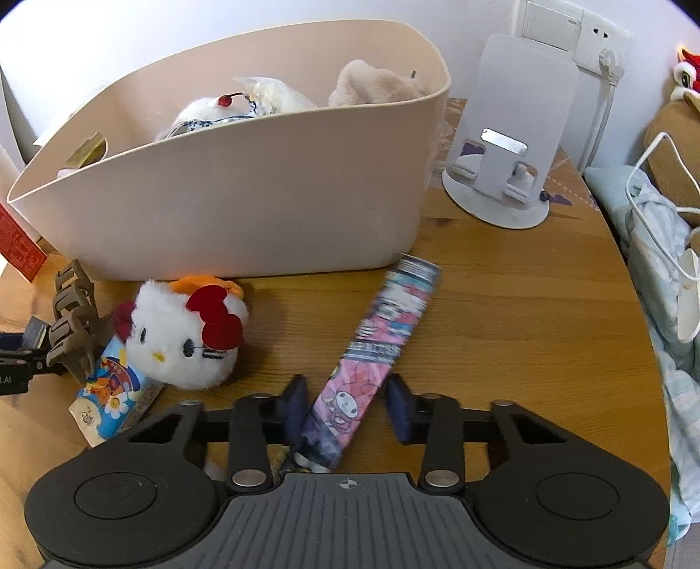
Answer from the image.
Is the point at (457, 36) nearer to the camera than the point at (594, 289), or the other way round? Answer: point at (594, 289)
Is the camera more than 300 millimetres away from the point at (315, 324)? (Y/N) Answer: N
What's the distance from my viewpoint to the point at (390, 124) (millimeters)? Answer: 90
